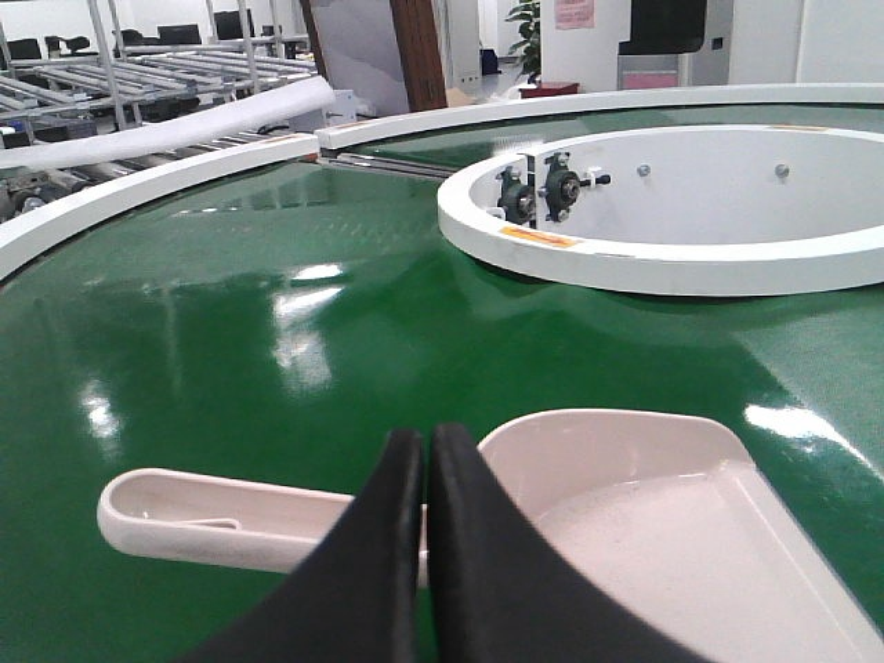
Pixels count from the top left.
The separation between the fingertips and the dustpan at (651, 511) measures 25.2 centimeters.
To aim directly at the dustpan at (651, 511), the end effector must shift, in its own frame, down.
